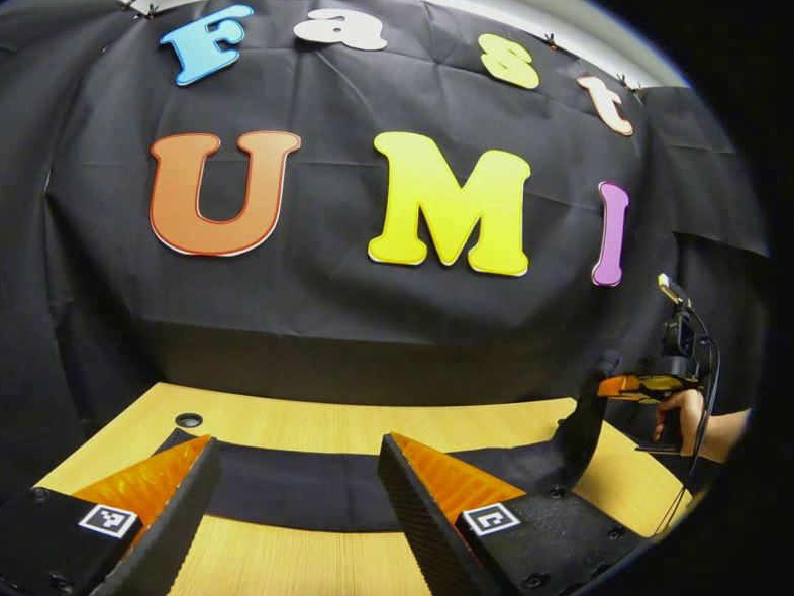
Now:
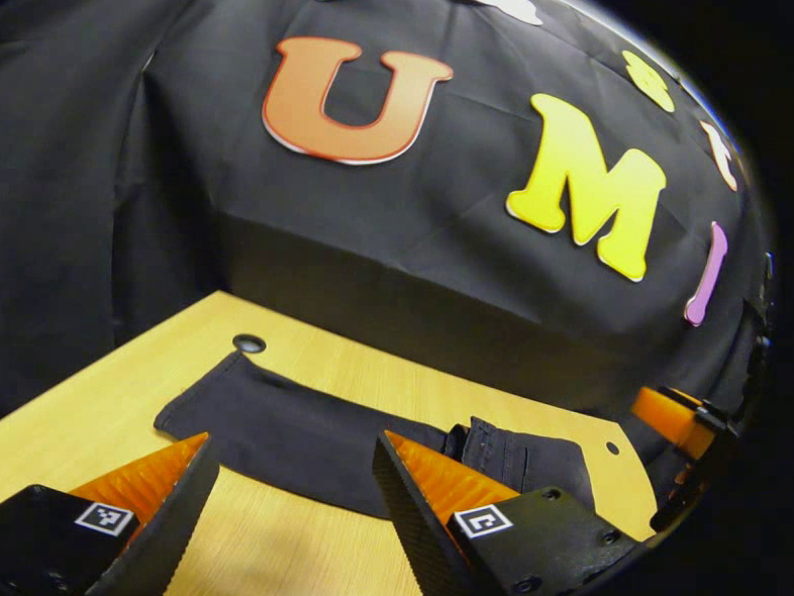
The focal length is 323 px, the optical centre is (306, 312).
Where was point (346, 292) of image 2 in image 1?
[258, 361]
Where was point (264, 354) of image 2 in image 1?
[201, 426]
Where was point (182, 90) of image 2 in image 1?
[82, 210]
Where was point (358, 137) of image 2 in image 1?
[231, 230]
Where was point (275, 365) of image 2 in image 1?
[211, 433]
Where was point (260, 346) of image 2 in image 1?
[198, 421]
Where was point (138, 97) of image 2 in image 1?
[48, 220]
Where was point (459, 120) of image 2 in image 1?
[312, 186]
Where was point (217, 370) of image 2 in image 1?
[167, 443]
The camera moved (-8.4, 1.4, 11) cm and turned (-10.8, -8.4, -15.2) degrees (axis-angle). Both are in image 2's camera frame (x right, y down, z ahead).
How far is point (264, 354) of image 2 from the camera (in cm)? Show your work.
Match in image 1: (201, 426)
Lens distortion: too large to triangulate
Depth ≈ 48.1 cm
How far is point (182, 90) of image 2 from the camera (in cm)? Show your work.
Match in image 1: (82, 210)
Lens distortion: too large to triangulate
Depth ≈ 47.0 cm
